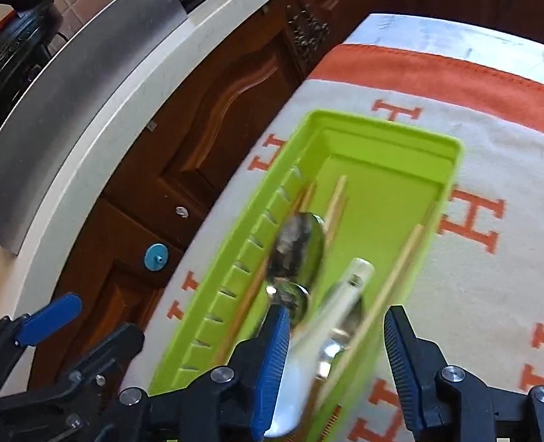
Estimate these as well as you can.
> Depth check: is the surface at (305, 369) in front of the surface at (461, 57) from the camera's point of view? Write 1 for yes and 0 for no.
1
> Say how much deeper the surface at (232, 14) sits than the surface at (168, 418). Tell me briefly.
0.267 meters, approximately.
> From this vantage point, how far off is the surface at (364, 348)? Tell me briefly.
Around 0.177 meters.
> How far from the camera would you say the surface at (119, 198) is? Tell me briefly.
The depth is 0.327 meters.
